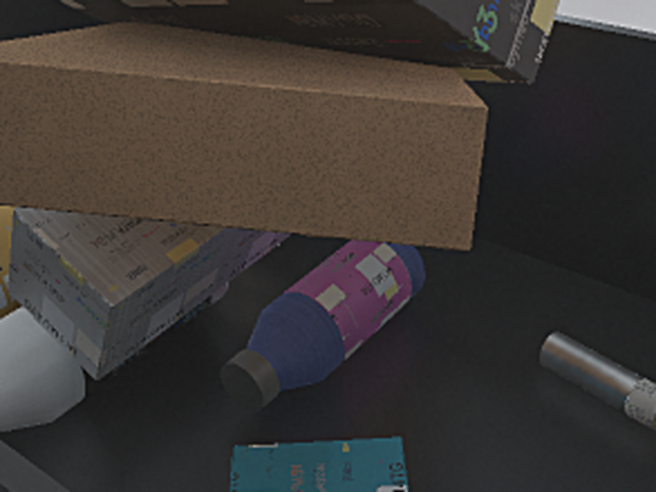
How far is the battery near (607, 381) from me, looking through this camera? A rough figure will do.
48 centimetres

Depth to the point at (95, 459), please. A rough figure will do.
48 centimetres

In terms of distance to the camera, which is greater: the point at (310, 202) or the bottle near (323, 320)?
the bottle near (323, 320)

